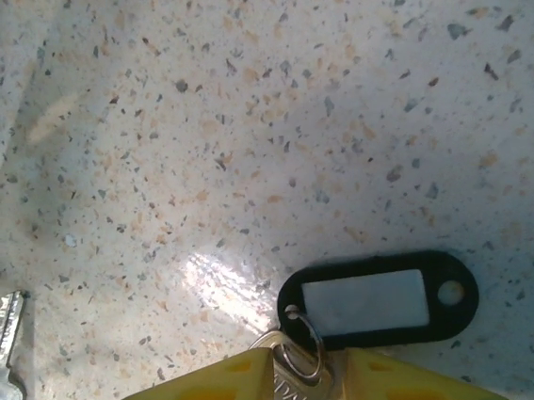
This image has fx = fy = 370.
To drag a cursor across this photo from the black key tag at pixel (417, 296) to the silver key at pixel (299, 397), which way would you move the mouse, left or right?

Left

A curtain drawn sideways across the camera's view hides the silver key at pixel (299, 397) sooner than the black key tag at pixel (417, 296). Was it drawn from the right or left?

Left

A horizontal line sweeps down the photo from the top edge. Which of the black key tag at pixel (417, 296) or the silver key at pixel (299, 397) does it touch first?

The black key tag

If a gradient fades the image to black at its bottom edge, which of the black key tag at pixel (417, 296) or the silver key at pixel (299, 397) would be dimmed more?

The silver key

